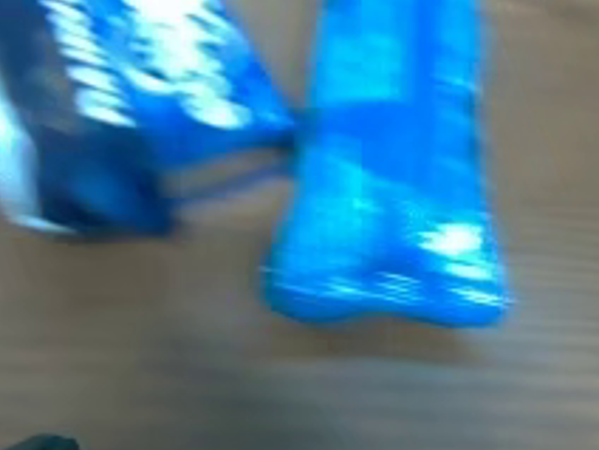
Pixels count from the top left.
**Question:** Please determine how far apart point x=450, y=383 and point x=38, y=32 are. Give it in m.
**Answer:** 0.136m

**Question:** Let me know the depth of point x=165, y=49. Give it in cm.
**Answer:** 25.5cm

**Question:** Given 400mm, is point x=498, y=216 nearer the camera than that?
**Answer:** yes

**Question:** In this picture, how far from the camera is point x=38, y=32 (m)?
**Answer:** 0.247m

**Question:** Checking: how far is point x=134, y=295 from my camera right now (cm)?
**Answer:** 24.0cm

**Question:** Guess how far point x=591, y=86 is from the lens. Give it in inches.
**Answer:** 11.6in

